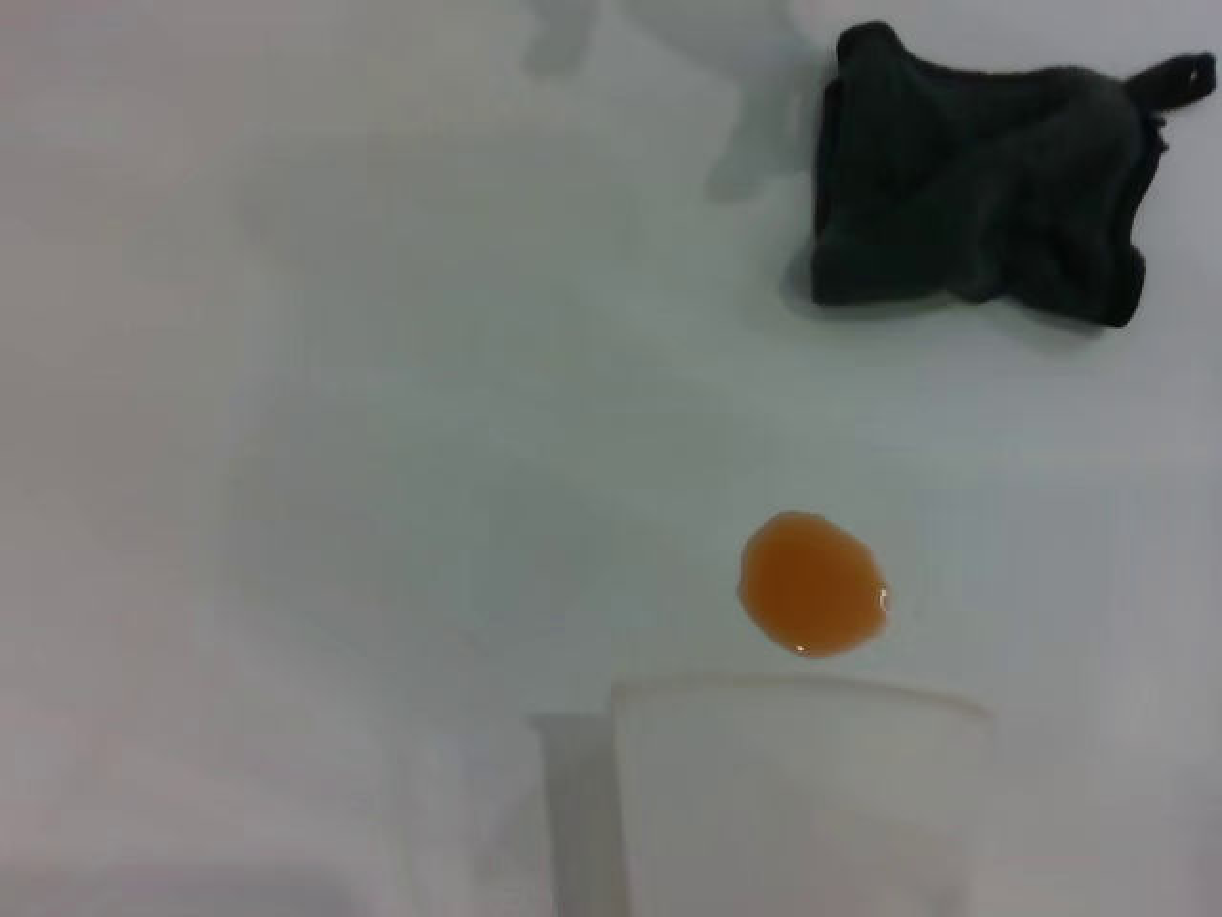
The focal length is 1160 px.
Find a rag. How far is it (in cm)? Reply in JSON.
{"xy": [984, 188], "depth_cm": 32.8}
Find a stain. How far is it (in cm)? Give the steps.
Position in the image: (814, 585)
Edges: (756, 531), (866, 641)
Size in pixels = √((866 - 756)² + (641 - 531)²) = 156 px
Physical size ≈ 3.7 cm
Depth = focal length · physical size / size in pixels = 1160 · 3.7 / 156 = 27.5 cm
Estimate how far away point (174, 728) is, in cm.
23.8
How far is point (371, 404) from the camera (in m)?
0.282
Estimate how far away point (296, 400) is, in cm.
27.8
